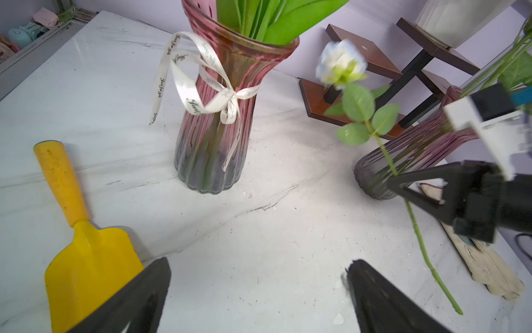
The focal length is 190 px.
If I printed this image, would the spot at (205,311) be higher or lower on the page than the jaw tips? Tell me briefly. In the image, the spot at (205,311) appears lower than the jaw tips.
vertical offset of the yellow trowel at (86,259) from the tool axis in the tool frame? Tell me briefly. Go 82 millimetres down.
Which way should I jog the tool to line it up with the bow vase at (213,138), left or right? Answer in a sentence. With respect to the fingers, the bow vase at (213,138) is located on the left.
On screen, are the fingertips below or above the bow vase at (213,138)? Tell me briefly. In the frame, the fingertips are below the bow vase at (213,138).
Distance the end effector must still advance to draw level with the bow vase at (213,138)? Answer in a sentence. Measured along the approach axis, the fingertips are short of the bow vase at (213,138) by 135 millimetres.
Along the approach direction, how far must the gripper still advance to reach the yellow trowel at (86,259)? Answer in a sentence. The along-axis distance from the fingertips to the yellow trowel at (86,259) works out to 69 millimetres.
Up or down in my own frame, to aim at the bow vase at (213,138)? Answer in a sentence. Per the wrist feed, pointing the jaws at the bow vase at (213,138) needs a move up.
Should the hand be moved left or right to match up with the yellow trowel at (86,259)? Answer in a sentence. The side of the gripper that the yellow trowel at (86,259) is on is the left.
